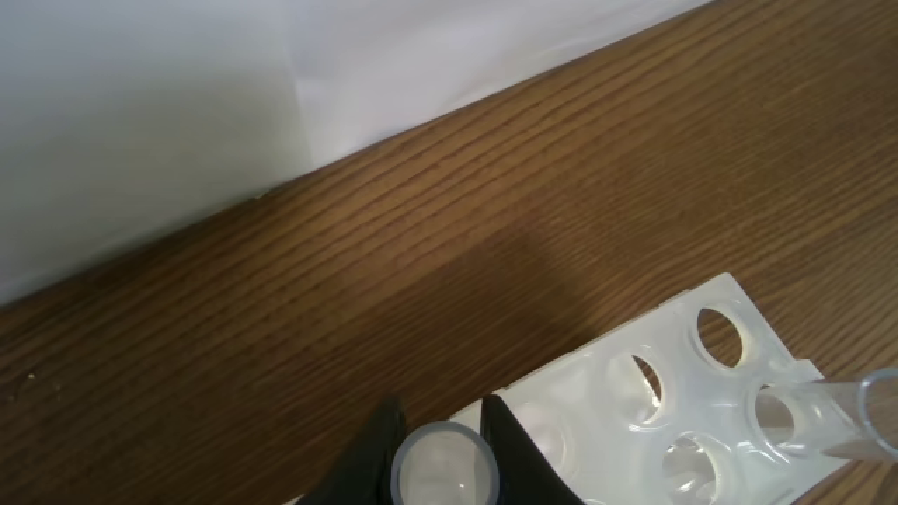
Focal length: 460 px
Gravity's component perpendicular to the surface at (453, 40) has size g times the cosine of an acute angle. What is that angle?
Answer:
85°.
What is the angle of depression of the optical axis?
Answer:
66°.
